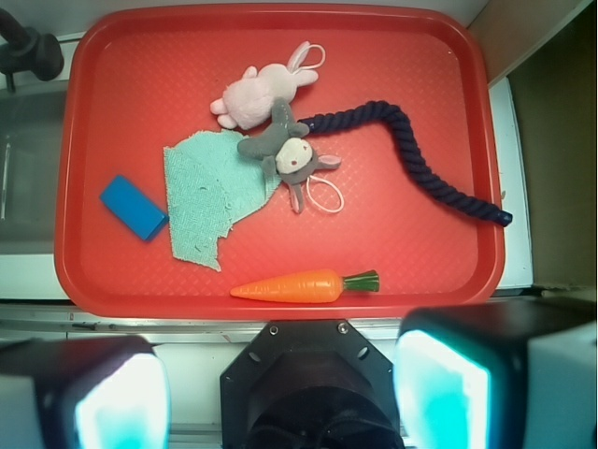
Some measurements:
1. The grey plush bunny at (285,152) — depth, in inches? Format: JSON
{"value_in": 10.0}
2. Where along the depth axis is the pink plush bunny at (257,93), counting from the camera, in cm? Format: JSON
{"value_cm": 25.3}
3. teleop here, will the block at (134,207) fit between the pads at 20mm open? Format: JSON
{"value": false}
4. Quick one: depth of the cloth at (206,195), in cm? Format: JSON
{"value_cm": 27.6}
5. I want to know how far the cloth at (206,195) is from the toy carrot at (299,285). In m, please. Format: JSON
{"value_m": 0.115}
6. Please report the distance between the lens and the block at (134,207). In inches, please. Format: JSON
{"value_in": 10.5}
